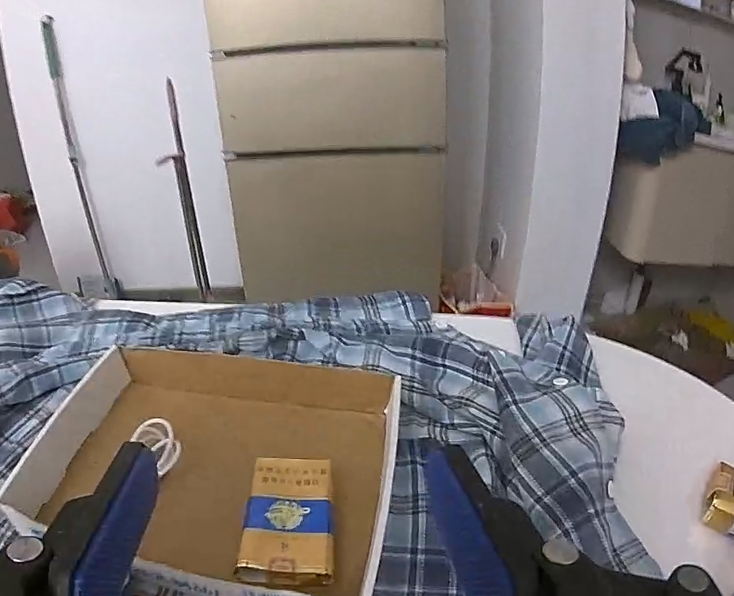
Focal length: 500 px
Range to point (442, 499), in cm? Return JSON. Answer: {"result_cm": 10}
Please give distance of point (603, 265) from point (612, 328). Measure in cm. Return JSON. Answer: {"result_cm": 24}
Is point (164, 97) nearer than 80 cm to the camera or not? Return JSON. Answer: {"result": false}
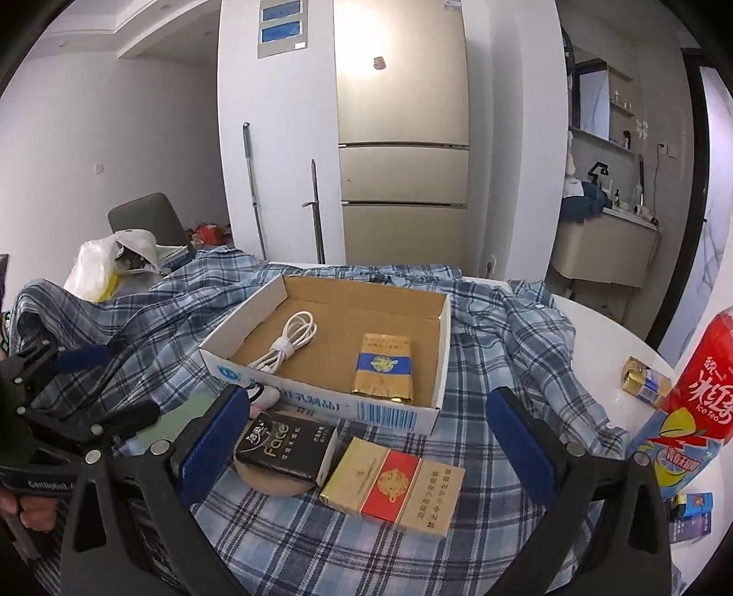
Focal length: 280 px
Range to point (151, 213), in cm? Return JSON. Answer: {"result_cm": 83}
Please give distance of point (151, 213) from point (271, 316). Measure in cm. Return JSON. Answer: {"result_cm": 93}
Is point (391, 468) nearer than 40 cm to the camera or not? Return JSON. Answer: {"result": true}
